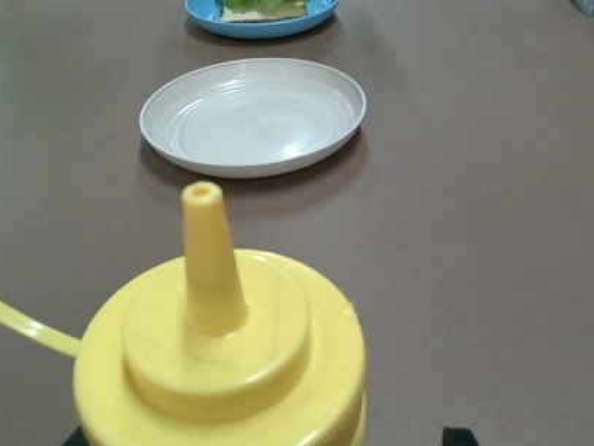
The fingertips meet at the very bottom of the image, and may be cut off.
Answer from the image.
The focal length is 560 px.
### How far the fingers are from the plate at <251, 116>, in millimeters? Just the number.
396

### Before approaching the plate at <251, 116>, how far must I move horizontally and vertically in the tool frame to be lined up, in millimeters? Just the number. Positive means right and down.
[-47, -126]

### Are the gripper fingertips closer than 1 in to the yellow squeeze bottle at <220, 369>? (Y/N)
N.

